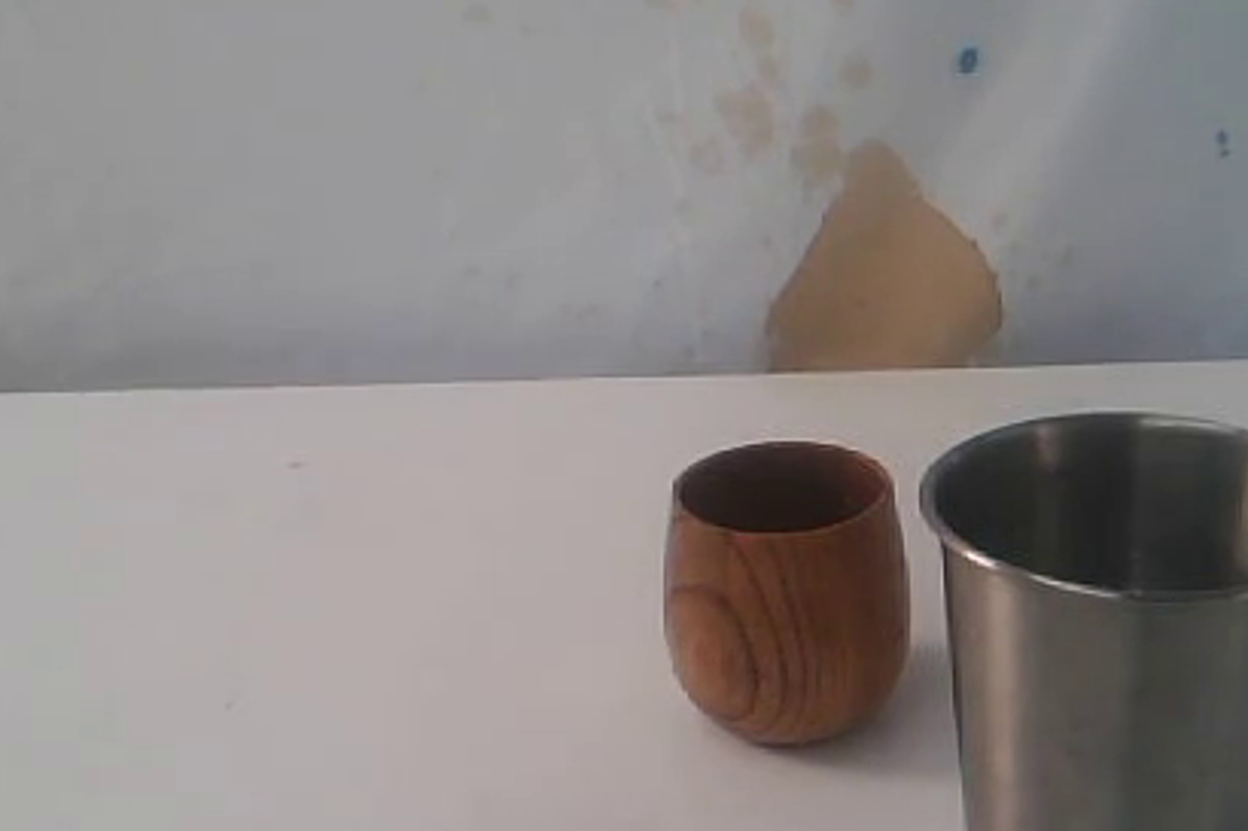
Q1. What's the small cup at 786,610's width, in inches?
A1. 3 in

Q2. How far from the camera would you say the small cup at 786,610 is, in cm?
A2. 40 cm

